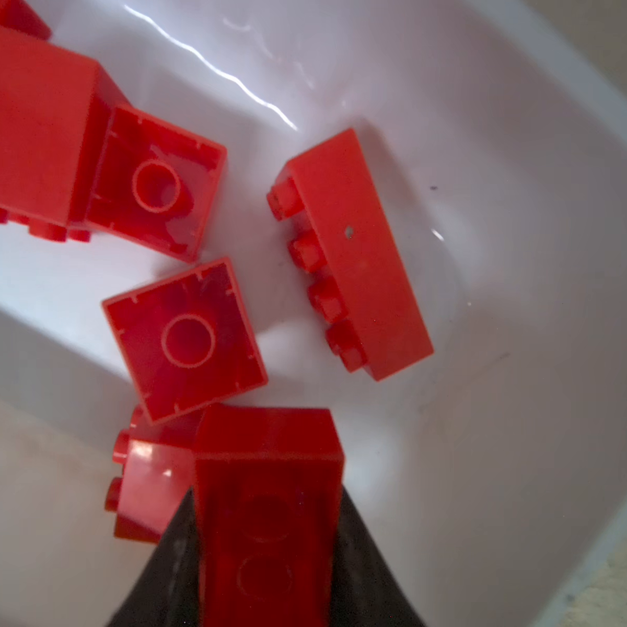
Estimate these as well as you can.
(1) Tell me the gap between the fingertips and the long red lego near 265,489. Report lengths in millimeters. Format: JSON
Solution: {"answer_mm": 26}
